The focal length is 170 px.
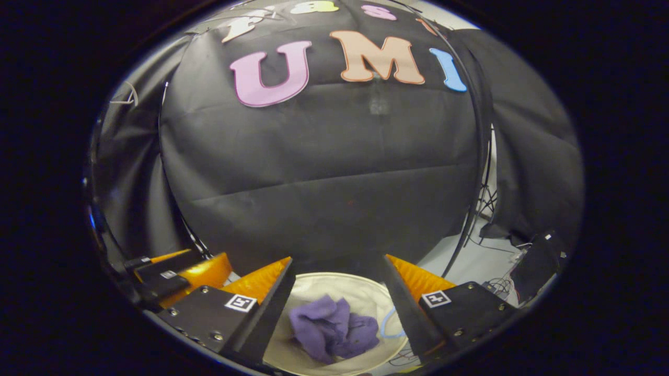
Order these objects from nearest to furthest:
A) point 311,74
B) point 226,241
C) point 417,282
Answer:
point 417,282
point 311,74
point 226,241

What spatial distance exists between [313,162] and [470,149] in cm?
65.7

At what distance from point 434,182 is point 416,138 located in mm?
200

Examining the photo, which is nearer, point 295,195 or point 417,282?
point 417,282

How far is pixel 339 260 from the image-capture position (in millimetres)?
615

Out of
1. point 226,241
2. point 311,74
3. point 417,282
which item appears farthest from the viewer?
point 226,241

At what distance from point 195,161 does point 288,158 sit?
12.16 inches

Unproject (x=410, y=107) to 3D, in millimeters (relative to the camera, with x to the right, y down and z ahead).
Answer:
(248, -317, 451)

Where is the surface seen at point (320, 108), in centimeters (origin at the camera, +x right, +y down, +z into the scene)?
(-4.6, -27.8, 43.3)

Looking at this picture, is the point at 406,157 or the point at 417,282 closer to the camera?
the point at 417,282

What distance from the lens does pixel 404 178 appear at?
527 millimetres

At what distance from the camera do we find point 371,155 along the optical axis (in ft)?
1.616

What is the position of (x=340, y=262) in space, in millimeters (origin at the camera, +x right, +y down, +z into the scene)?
(19, 327, 621)

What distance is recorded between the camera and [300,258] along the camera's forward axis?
58.2 cm

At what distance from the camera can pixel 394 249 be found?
2.101 feet

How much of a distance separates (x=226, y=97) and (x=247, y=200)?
1.294 ft

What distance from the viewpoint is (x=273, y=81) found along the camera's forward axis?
38.5cm

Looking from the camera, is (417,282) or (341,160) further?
(341,160)

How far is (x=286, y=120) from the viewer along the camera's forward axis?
0.432 m

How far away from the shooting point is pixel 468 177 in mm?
570

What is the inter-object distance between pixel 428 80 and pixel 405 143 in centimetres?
32.8

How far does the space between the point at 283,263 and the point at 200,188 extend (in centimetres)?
47.0

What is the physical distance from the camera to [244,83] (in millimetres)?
367
